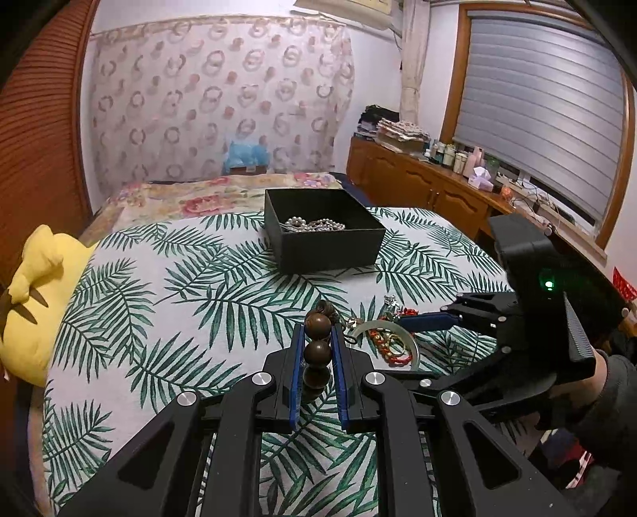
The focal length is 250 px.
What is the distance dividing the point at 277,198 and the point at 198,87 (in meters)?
1.87

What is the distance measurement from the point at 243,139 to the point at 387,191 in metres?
1.27

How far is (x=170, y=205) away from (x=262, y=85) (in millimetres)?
1333

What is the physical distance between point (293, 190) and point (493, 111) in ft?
6.17

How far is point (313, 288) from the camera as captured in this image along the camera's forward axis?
0.27m

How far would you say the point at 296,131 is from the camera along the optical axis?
6.168 feet

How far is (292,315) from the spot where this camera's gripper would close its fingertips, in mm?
109

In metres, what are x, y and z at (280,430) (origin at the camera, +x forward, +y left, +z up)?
(0.066, 0.012, -0.051)

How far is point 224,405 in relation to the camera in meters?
0.06

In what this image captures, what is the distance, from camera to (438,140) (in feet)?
5.48

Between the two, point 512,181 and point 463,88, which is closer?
point 512,181

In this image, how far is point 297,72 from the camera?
1546 millimetres

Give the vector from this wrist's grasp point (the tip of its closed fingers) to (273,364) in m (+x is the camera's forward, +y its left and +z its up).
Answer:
(-0.042, 0.017, -0.001)

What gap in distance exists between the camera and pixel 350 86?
1.75 meters

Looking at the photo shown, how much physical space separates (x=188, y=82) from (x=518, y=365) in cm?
222.1

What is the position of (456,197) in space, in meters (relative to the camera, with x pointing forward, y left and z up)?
(1.250, -0.824, 0.439)

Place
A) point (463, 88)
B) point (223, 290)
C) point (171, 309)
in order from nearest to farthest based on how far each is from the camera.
point (171, 309) → point (223, 290) → point (463, 88)

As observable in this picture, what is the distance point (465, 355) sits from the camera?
21.8 cm

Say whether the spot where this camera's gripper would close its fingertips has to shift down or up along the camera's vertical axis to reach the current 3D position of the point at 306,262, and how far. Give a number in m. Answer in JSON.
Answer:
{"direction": "up", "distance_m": 0.045}

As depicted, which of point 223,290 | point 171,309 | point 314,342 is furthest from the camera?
point 223,290

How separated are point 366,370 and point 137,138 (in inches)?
87.81

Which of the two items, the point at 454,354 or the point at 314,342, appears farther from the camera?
the point at 454,354

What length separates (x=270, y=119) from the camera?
1.76 m

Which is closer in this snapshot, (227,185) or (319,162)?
(227,185)

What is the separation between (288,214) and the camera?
0.36 metres

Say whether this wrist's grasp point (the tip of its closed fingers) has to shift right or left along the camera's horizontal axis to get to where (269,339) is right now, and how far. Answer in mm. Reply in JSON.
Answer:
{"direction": "left", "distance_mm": 43}

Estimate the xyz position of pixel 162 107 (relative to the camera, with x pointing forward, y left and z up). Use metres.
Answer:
(1.298, 1.217, 1.281)
